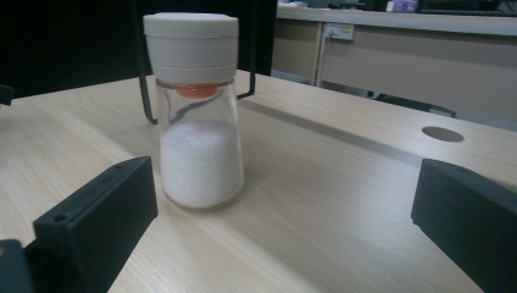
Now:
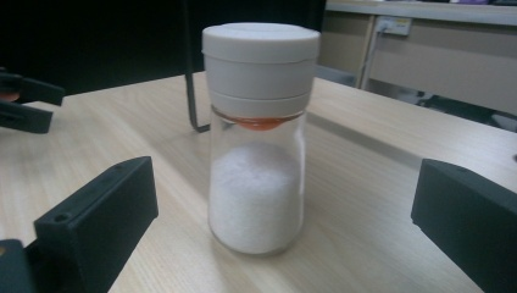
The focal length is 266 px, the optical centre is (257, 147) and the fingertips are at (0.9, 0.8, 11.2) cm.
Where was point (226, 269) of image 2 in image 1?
[179, 222]
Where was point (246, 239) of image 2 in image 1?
[194, 193]
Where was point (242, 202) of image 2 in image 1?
[186, 159]
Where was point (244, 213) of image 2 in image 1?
[189, 168]
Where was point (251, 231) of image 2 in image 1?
[197, 184]
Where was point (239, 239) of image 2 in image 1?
[188, 194]
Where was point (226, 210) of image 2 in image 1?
[174, 168]
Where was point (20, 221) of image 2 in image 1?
out of view
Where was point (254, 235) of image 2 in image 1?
[200, 188]
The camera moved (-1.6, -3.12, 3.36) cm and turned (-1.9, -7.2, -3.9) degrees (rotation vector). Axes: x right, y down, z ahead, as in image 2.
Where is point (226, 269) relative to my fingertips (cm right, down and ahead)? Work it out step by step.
Match in image 1: (179, 222)
Lens distortion: small
With the camera's turn undone = (179, 222) rotated by (1.9, 7.2, 3.9) degrees = (210, 206)
Parallax in y = 206 - 269 = -63 px
Pixels from centre = 206 - 147 = 59 px
Depth = (focal length × move down - pixels from centre × move ahead) / parallax = (266 × (-3.12) - 59 × 3.36) / (-63) = (-829.92 - 198.24) / (-63) = -1028.16 / (-63) = 16.3 cm
Right of the camera = (x - centre x) × depth / focal length = (226 - 257) × 16.3 / 266 = -1.9 cm
Down from the camera = (y - centre y) × depth / focal length = (269 - 147) × 16.3 / 266 = 7.5 cm
Offset = (right, down, depth) - fingertips = (-1.9, 7.5, 16.3) - (0.9, 0.8, 11.2) = (-2.8, 6.7, 5.1) cm
Would closing now pinch that exact spot? no
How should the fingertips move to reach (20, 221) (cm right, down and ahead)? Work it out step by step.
Match in image 1: out of view, so can't triangulate
Depth ≈ 19.9 cm
Right of the camera ≈ -17.9 cm
Down from the camera ≈ 5.6 cm
Offset = (right, down, depth) - fingertips = (-17.9, 5.6, 19.9) - (0.9, 0.8, 11.2) = (-18.8, 4.8, 8.7) cm
Would closing now pinch that exact spot? no
